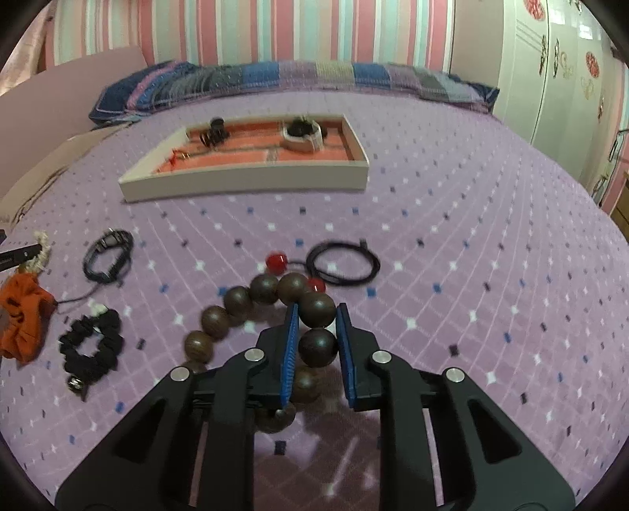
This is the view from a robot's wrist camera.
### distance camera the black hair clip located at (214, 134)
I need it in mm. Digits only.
373

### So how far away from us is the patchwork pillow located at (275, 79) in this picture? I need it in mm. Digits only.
849

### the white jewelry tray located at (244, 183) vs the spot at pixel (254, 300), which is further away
white jewelry tray located at (244, 183)

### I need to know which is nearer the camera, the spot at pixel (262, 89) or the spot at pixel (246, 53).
spot at pixel (262, 89)

